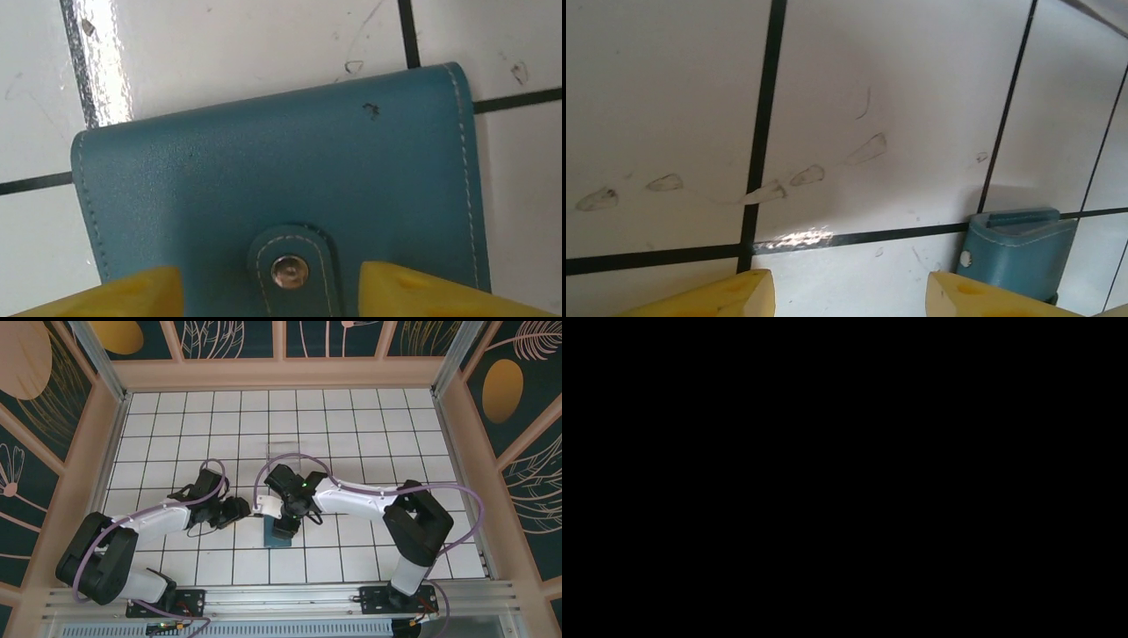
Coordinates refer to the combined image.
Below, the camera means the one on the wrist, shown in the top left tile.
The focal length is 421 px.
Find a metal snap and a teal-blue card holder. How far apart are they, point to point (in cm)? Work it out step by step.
Metal snap: at (290, 270), depth ≈ 11.1 cm
Teal-blue card holder: at (282, 179), depth ≈ 11.1 cm
Gap in the image plane ≈ 2.4 cm
Depth gap = 11.1 - 11.1 = 0.0 cm
Total distance = √(gap in the image plane² + depth gap²) = √(2.4² + 0.0²) = 2.4 cm
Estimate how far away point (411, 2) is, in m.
0.122
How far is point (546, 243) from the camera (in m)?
0.127
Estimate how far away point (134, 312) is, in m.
0.069
